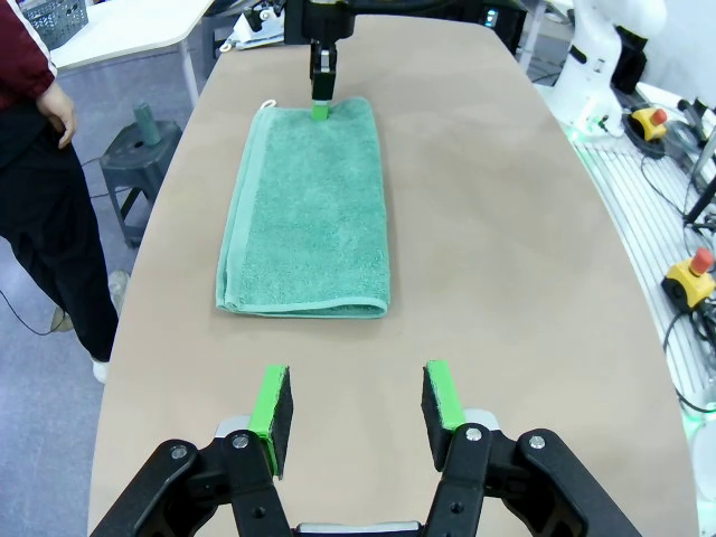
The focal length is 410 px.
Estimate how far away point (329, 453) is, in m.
0.312
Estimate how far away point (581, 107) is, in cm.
76.8
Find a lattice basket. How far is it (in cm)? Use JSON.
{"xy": [55, 17], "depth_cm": 76.0}
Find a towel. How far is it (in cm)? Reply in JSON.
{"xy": [308, 214], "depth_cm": 44.5}
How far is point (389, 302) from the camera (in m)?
0.375
